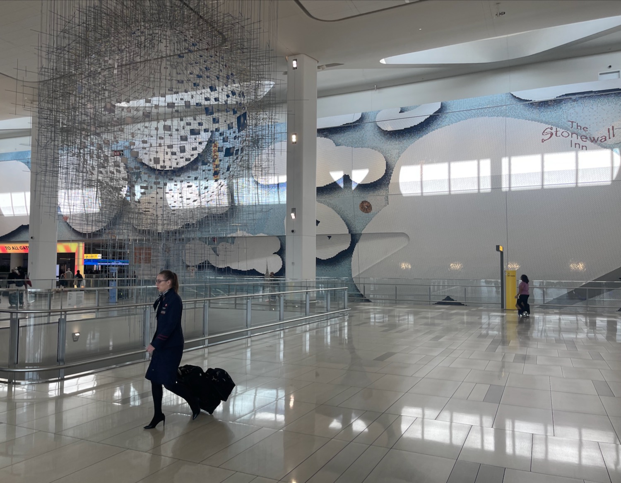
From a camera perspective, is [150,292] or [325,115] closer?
[150,292]

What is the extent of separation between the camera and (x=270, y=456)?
11.1 ft

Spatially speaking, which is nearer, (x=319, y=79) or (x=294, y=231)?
(x=294, y=231)

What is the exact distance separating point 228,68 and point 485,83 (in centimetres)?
1485

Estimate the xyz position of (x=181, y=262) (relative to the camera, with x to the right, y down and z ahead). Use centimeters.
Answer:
(-204, 34, 784)

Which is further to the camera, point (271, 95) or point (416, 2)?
point (271, 95)

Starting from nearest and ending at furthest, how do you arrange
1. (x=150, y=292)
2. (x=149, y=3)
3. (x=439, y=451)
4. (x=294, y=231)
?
(x=439, y=451) < (x=149, y=3) < (x=150, y=292) < (x=294, y=231)

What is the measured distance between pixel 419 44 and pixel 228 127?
9.70m

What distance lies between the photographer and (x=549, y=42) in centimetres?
1620

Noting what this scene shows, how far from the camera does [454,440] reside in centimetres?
373

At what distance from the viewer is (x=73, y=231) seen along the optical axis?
87.5 ft

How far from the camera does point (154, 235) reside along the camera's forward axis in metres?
6.90

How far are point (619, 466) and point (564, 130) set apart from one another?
51.9ft

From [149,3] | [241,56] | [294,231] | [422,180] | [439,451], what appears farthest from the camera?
[422,180]

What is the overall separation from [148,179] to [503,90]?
1563cm

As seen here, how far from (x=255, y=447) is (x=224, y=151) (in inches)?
164

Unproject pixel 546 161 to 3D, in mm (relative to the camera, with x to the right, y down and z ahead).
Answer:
(8062, -2725, 17047)

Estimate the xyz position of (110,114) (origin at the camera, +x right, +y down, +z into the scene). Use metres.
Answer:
(-2.26, -1.43, 5.62)

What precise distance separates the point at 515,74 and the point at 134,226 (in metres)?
15.9

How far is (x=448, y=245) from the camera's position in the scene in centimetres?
1838

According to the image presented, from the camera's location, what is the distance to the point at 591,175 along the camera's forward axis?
53.7 ft

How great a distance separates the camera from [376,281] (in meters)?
18.5

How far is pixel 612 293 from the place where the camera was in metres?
14.4
